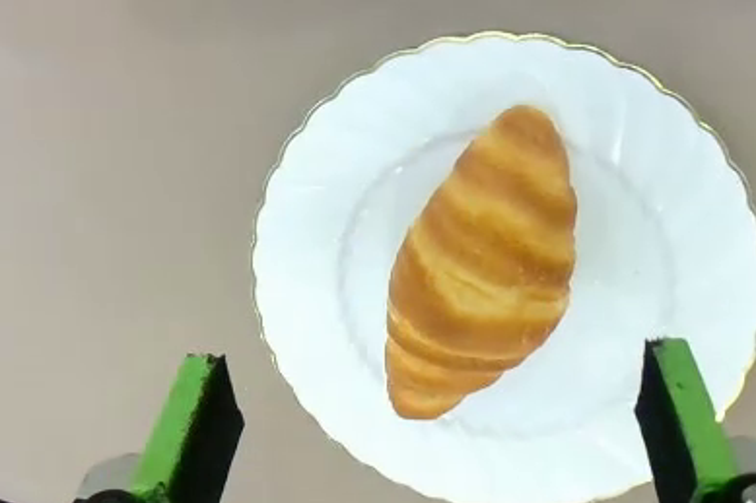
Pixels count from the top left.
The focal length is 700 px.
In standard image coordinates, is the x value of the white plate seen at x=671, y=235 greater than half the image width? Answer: yes
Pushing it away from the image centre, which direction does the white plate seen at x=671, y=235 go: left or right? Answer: right
